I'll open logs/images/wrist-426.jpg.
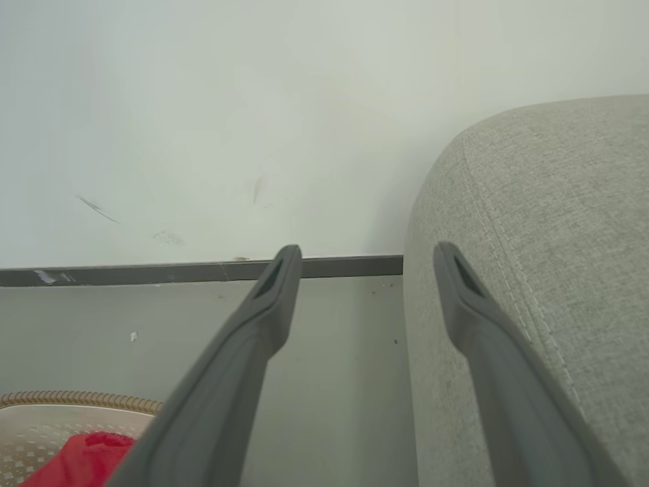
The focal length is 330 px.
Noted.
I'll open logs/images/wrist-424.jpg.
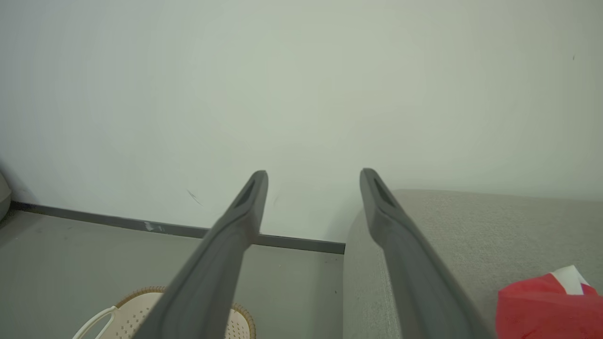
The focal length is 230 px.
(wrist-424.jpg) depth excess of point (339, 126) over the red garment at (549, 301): 14.1 in.
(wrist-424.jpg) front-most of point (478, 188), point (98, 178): Point (478, 188).
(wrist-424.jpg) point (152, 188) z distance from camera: 28.2 in.
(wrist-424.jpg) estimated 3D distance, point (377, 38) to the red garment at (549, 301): 16.7 in.
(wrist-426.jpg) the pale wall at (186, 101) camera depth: 15.5 in.
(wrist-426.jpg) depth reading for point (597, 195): 5.6 in.
